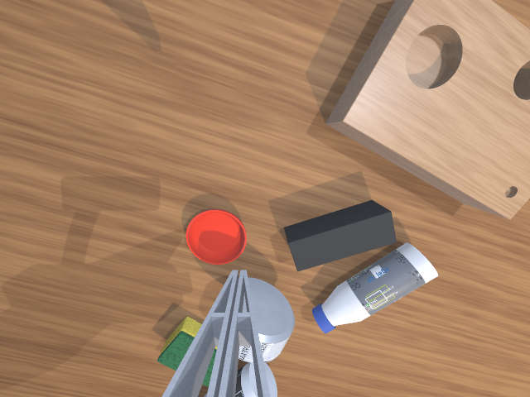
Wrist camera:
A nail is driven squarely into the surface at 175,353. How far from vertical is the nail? 0°
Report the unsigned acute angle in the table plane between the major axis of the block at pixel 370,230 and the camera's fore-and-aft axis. 75°
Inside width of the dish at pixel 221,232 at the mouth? 63 millimeters
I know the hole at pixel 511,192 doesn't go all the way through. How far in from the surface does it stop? 5 millimeters
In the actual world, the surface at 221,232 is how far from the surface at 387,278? 190 millimeters
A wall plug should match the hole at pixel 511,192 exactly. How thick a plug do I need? 11 millimeters
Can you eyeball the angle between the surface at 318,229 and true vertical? 1°
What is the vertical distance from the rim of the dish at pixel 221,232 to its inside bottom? 14 millimeters
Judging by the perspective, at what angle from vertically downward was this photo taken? 17°
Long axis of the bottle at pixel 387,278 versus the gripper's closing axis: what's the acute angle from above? 38°
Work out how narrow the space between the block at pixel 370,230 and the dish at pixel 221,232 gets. 43 millimeters
